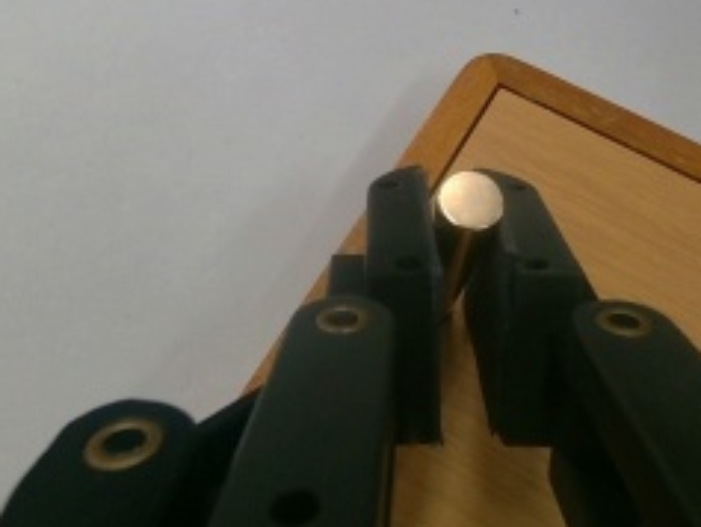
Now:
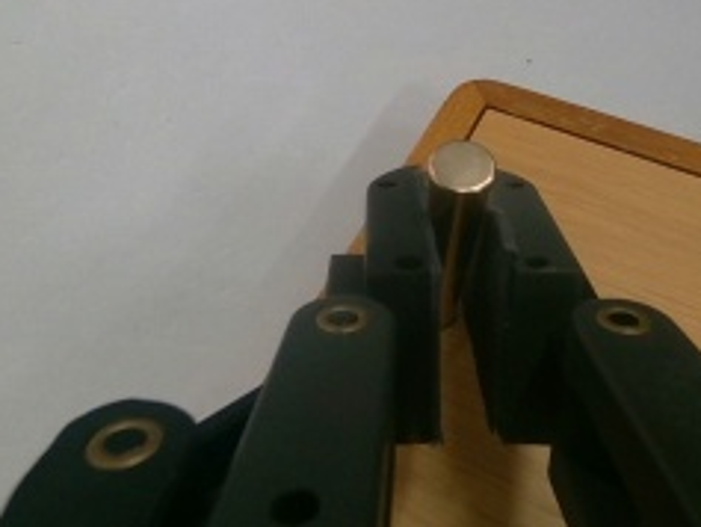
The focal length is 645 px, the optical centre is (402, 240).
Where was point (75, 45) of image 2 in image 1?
[65, 77]
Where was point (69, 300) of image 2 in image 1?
[61, 301]
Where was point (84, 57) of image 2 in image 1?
[73, 86]
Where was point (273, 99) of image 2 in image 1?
[247, 96]
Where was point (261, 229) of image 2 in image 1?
[236, 219]
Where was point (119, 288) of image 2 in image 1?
[105, 287]
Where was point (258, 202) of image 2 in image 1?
[233, 194]
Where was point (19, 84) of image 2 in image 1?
[17, 119]
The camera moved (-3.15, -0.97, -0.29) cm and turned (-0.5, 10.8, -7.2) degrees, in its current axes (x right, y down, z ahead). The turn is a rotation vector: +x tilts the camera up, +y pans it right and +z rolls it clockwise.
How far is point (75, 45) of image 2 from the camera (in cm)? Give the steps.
Same point in image 1: (65, 77)
Lens distortion: small
Without the rotation = (65, 77) rotated by (0.5, -10.8, 7.2) degrees = (-82, -5)
Disparity in x = -82 − 75 = -157 px
Pixels from centre = -82 − 402 = -484 px
Depth = (focal length × move right − pixels from centre × move ahead) / disparity = (645 × (-3.15) − (-484) × (-0.29)) / (-157) = (-2031.75 − 140.36) / (-157) = -2172.11 / (-157) = 13.8 cm
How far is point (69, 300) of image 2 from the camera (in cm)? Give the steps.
Same point in image 1: (61, 301)
Lens distortion: small
Without the rotation = (61, 301) rotated by (0.5, -10.8, 7.2) degrees = (-119, 246)
Disparity in x = -119 − 69 = -188 px
Pixels from centre = -119 − 402 = -521 px
Depth = (focal length × move right − pixels from centre × move ahead) / disparity = (645 × (-3.15) − (-521) × (-0.29)) / (-188) = (-2031.75 − 151.09) / (-188) = -2182.84 / (-188) = 11.6 cm
